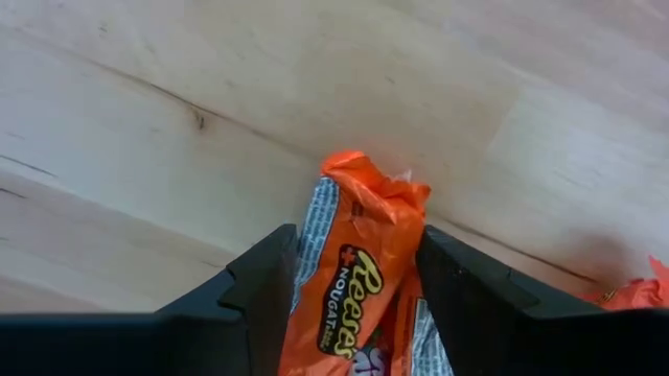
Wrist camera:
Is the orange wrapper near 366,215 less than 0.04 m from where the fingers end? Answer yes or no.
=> yes
